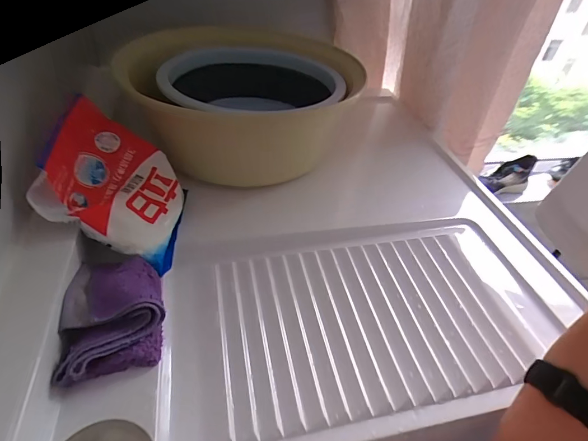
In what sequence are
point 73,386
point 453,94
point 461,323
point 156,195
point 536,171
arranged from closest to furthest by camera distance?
point 73,386 < point 461,323 < point 156,195 < point 453,94 < point 536,171

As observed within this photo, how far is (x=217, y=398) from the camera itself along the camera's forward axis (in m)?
0.380

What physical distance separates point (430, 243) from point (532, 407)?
0.808 ft

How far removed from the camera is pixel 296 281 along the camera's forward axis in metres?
0.473

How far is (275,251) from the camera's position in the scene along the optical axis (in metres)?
0.504

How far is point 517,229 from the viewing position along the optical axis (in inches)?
21.04

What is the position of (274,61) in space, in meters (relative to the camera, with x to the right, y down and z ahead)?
(-0.035, -0.290, 0.691)

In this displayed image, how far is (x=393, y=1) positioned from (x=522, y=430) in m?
0.730

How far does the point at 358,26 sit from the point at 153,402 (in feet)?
2.624

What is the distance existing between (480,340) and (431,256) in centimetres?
13.2

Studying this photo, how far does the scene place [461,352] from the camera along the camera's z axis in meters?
0.405

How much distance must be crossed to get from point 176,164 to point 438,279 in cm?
40.0

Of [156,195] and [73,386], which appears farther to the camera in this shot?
[156,195]

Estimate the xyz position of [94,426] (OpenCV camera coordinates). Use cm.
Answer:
(-15.9, 16.5, 30.2)

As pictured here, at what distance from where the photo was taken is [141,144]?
0.484 metres

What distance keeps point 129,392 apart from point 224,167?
304mm

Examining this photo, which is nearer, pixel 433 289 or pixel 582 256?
pixel 582 256

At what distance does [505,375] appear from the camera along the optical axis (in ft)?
1.259

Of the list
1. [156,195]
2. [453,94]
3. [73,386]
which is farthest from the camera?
[453,94]

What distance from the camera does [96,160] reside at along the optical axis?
45.2cm

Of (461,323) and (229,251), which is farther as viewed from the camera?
(229,251)

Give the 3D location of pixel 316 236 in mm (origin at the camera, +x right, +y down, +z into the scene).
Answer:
(30, 22, 517)

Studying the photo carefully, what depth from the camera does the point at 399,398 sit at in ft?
1.206
